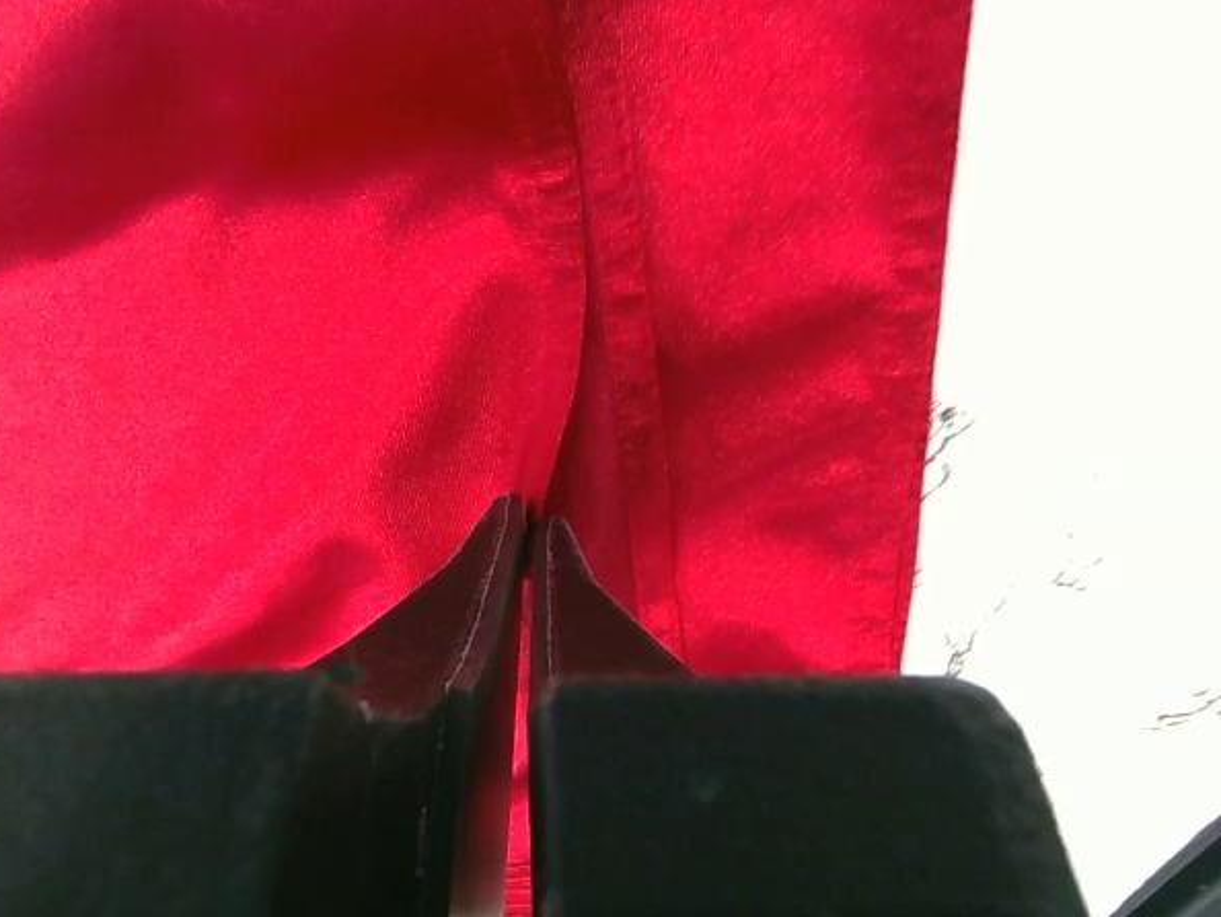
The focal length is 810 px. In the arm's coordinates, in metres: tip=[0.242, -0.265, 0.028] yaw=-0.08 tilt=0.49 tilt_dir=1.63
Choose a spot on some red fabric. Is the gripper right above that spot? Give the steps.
Red fabric: at (319, 239)
Spot straight below the gripper: (540, 504)
Error right in the image ~ -0.038 m
Error up in the image ~ 0.052 m
Image right, in the arm's axes = (cos(yaw), sin(yaw)) = (cos(-0.08), sin(-0.08)) = (0.997, -0.080)
Image up, in the arm's axes = (-sin(yaw), cos(yaw)) = (0.080, 0.997)
Move = error right * image right + error up * image up = -0.038 * (0.997, -0.080) + 0.052 * (0.080, 0.997) = (-0.034, 0.055) m
Target = tip + move = (0.242, -0.265) + (-0.034, 0.055) = (0.208, -0.210) m
Distance to move = sqrt((-0.034)**2 + 0.055**2) = 0.065 m
Lined up (within 0.02 m)? 0.065 >= 0.02, so no
